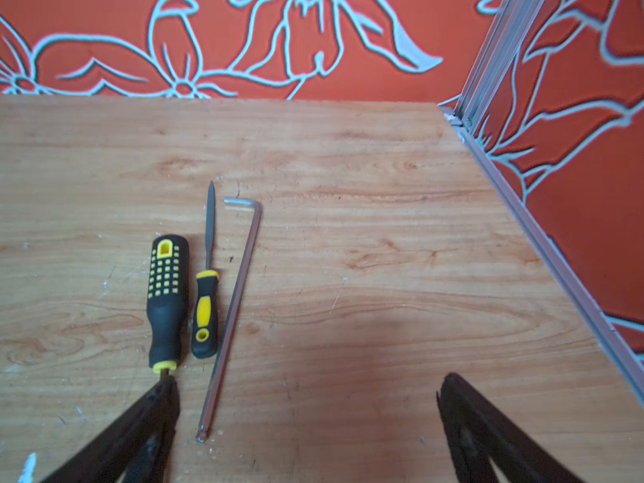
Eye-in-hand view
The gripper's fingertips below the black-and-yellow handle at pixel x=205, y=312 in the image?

Yes.

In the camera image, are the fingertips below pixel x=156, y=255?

Yes.

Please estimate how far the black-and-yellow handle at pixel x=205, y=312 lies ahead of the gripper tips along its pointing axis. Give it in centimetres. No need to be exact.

It's 8 cm.

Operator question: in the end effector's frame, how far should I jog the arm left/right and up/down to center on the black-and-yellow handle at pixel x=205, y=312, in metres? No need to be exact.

You'd move 0.07 m to the left and 0.04 m down.

